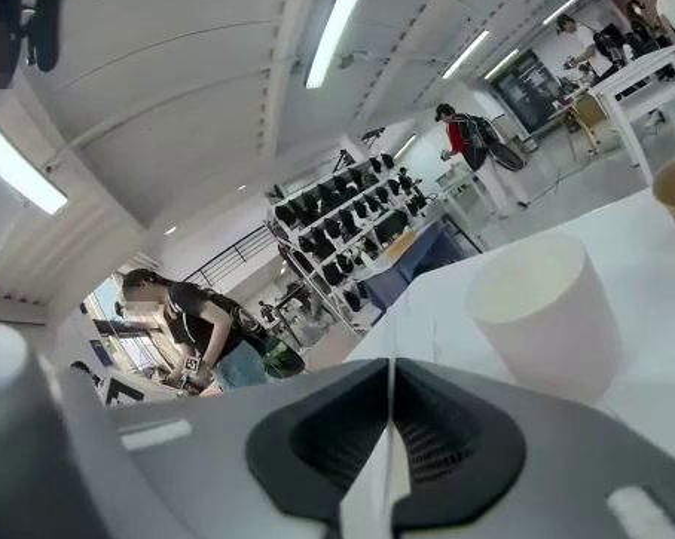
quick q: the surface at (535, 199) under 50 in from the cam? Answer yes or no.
no
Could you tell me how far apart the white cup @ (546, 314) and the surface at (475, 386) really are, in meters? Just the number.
0.050
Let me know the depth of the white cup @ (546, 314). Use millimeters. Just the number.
76
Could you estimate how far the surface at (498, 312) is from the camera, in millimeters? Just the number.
100
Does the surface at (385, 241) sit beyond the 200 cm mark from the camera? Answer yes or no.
yes
